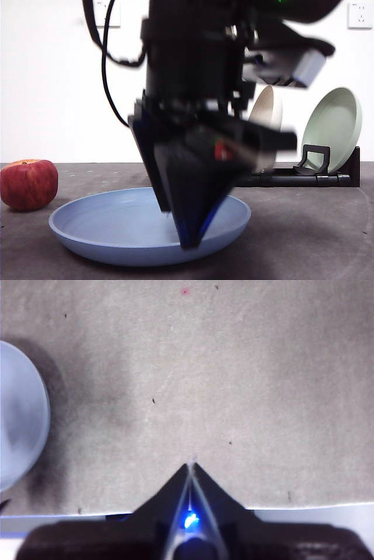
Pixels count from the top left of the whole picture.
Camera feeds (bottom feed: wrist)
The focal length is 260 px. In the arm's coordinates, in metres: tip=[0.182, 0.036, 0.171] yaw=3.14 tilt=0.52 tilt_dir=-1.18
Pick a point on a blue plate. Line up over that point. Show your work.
Blue plate: pixel (17, 420)
Spot straight below the gripper: (221, 457)
Gap right in the image ~ -0.268 m
Gap up in the image ~ 0.044 m
Image right, in the arm's axes = (cos(yaw), sin(yaw)) = (cos(3.14), sin(3.14)) = (-1.000, 0.002)
Image up, in the arm's axes = (-sin(yaw), cos(yaw)) = (-0.002, -1.000)
Move = gap right * image right + gap up * image up = -0.268 * (-1.000, 0.002) + 0.044 * (-0.002, -1.000) = (0.268, -0.045) m
Goal = tip + move = (0.182, 0.036) + (0.268, -0.045) = (0.450, -0.009) m
Distance to move = sqrt(0.268**2 + (-0.045)**2) = 0.272 m
Lined up already (within 0.02 m)? 0.272 >= 0.02, so no
